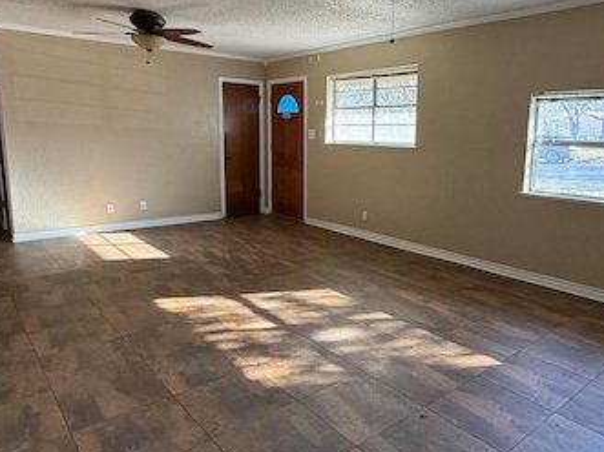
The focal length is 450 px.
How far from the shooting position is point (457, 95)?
4.52m

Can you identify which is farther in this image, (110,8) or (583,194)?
(110,8)

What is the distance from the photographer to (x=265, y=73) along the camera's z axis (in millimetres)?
7380

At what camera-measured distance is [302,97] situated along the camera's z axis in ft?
22.1

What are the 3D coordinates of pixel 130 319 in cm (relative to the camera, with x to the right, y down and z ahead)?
(-121, 67, 358)

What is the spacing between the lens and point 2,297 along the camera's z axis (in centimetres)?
410

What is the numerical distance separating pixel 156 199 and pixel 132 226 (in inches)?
19.3

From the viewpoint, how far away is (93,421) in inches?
94.5

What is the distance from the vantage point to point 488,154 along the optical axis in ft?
14.1

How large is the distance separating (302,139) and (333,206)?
1.20 metres

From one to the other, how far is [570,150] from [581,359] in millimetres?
1960

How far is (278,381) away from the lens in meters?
2.67

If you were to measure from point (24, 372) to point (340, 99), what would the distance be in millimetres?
4778

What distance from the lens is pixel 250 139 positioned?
751 centimetres

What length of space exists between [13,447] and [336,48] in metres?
5.33

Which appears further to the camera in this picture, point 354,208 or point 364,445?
point 354,208

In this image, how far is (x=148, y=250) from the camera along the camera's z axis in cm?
552

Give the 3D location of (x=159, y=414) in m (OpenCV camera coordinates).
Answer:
(-0.67, 0.93, 2.42)

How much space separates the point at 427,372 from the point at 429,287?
1.52 meters

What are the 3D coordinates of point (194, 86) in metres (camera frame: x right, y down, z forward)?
(-1.49, -2.04, 6.79)

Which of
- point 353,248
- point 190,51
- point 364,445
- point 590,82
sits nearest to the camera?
point 364,445

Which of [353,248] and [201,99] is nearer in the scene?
[353,248]

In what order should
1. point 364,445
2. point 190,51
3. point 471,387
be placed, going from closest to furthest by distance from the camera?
point 364,445
point 471,387
point 190,51
